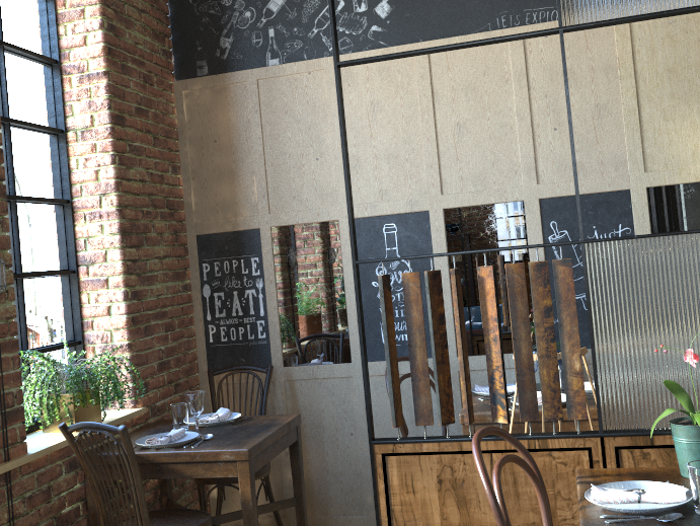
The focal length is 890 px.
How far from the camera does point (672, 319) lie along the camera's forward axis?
278 cm

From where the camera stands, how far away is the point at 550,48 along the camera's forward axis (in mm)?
4524

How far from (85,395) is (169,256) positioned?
1.15 m

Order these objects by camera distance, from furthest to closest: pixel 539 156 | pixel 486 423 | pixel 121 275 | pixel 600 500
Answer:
pixel 539 156, pixel 121 275, pixel 486 423, pixel 600 500

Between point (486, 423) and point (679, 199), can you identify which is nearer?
point (486, 423)

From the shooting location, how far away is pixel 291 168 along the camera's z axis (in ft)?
15.9

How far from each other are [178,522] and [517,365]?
1.57m

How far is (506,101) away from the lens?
458 centimetres

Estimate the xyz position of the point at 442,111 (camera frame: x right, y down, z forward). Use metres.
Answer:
(0.47, -0.78, 4.65)

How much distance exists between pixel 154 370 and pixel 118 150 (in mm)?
1107

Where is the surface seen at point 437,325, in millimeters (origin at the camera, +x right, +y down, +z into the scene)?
(280, 202, 2919)

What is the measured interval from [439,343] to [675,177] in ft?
6.80

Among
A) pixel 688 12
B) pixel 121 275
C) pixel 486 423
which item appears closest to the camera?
pixel 688 12

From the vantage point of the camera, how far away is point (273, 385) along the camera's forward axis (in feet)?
16.1

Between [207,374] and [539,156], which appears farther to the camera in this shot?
[207,374]

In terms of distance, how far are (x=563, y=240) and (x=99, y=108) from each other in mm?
2377

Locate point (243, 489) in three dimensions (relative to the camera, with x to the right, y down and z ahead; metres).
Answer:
(-0.42, 0.89, 3.54)

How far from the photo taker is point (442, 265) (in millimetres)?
4664

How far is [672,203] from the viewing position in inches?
174

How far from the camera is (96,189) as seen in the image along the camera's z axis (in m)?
4.22

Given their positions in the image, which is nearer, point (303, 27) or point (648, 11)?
point (648, 11)

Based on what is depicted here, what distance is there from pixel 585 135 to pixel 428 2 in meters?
1.06

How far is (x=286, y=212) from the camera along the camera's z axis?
15.9ft
